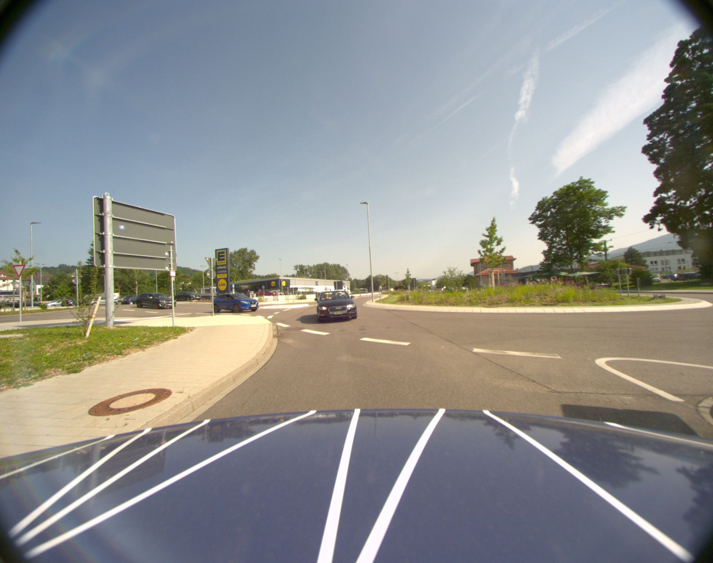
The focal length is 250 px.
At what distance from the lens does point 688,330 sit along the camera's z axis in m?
6.94

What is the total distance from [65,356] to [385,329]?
848 centimetres

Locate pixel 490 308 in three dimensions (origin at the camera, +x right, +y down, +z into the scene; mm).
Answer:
(7242, 1310, 13689)

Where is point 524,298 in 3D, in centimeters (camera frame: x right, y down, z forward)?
(981, 83, 1474)

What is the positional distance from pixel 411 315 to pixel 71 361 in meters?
11.0

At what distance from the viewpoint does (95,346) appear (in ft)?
22.2

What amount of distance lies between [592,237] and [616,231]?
4327 mm

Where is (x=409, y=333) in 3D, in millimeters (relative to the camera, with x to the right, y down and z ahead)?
(1696, 1627, 8230)

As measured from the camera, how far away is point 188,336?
27.5 feet

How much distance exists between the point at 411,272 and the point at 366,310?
172ft

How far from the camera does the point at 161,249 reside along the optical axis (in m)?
12.5

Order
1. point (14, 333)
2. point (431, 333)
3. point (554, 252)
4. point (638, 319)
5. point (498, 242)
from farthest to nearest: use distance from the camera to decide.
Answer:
point (554, 252) → point (498, 242) → point (14, 333) → point (638, 319) → point (431, 333)

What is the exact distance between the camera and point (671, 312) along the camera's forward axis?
33.2 feet

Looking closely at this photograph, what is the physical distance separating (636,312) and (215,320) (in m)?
19.6

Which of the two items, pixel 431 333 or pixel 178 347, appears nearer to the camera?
pixel 178 347

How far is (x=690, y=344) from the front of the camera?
5685 millimetres

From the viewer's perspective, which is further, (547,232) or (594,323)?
(547,232)

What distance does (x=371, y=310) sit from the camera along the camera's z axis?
1553 centimetres

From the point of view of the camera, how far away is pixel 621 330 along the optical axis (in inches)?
287

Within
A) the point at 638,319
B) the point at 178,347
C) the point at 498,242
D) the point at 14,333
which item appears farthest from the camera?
the point at 498,242

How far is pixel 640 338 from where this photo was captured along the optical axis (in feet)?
20.9

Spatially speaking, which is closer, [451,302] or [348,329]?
[348,329]

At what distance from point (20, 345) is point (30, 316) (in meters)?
19.1
